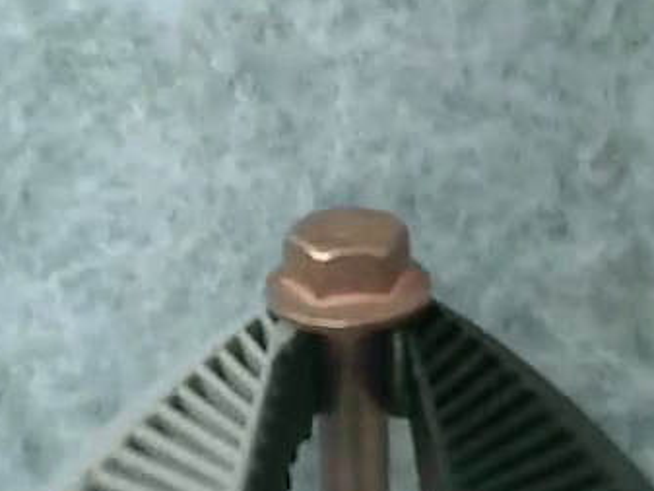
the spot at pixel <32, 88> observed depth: 142 mm
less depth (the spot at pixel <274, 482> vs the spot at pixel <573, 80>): the spot at pixel <274, 482>
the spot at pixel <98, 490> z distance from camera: 94 mm
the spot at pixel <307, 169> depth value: 140 mm
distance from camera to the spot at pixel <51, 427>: 136 mm
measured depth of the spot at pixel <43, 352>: 137 mm
